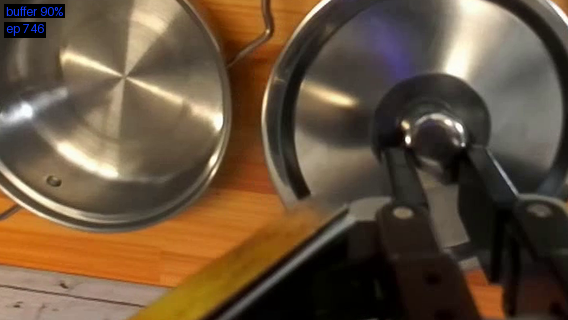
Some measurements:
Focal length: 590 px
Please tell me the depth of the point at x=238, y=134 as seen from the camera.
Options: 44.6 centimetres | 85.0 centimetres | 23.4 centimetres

23.4 centimetres

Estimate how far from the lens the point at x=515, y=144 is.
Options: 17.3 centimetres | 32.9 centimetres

17.3 centimetres

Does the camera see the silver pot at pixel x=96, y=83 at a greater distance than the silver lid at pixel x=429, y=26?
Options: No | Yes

Yes

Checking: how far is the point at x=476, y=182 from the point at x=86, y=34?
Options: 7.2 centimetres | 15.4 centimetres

15.4 centimetres

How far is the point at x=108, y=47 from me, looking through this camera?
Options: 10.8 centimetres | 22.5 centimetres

22.5 centimetres

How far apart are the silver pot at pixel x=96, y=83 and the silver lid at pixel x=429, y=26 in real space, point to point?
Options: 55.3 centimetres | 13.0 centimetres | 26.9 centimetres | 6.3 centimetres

13.0 centimetres

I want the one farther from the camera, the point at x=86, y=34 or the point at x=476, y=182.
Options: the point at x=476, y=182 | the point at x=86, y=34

the point at x=86, y=34

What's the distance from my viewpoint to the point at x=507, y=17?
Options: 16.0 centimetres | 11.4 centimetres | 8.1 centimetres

16.0 centimetres

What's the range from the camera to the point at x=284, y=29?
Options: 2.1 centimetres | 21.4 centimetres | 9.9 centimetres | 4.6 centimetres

21.4 centimetres

